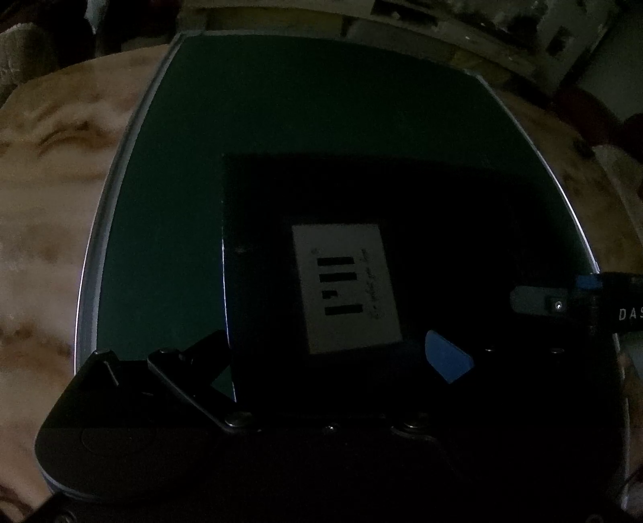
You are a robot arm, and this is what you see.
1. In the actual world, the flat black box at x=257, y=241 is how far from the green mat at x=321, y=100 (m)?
Approximately 0.188 m
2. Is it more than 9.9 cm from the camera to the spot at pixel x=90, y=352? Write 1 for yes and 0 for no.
1
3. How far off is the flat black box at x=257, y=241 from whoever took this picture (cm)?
Approximately 20.2 cm
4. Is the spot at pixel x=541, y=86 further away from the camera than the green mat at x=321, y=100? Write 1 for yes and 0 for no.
1
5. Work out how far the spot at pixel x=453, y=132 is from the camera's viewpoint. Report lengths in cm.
Approximately 32.8 cm
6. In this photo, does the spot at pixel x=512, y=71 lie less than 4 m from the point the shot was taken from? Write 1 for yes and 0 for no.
1
